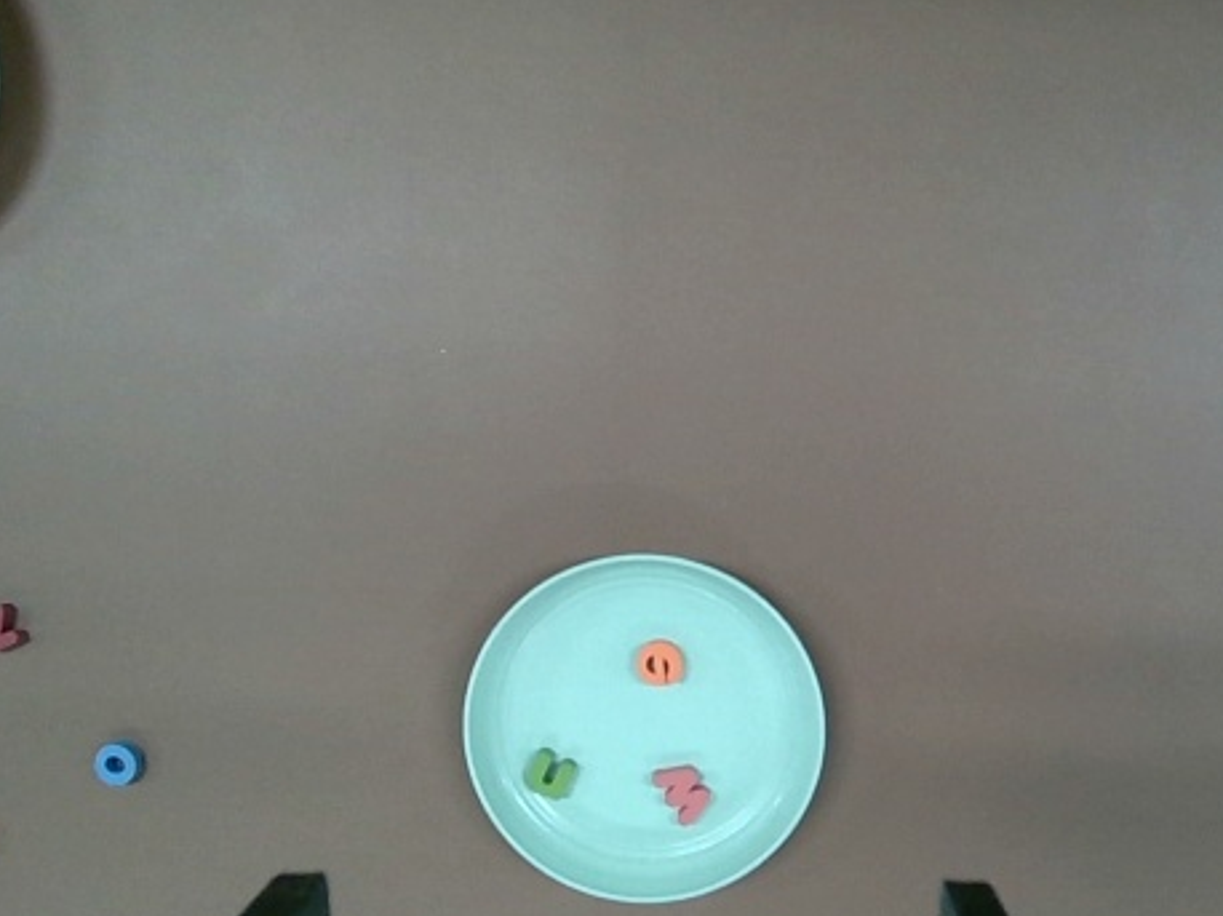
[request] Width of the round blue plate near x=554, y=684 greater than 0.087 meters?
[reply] yes
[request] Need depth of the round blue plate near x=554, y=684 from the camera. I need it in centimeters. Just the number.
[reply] 58.3
